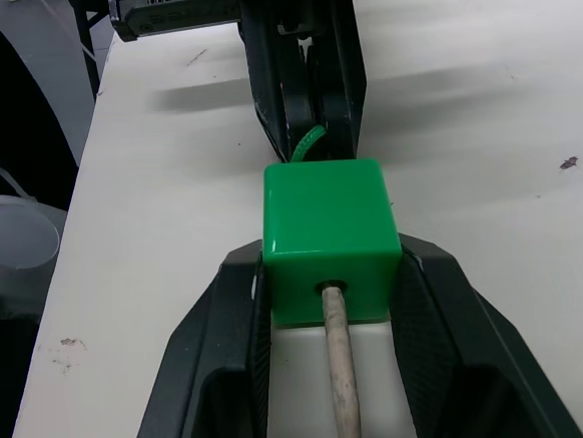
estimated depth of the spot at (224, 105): 0.155 m.
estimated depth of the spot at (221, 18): 0.127 m.
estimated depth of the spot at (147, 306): 0.107 m.
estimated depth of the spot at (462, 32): 0.170 m.
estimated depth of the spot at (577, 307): 0.098 m.
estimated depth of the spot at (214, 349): 0.062 m.
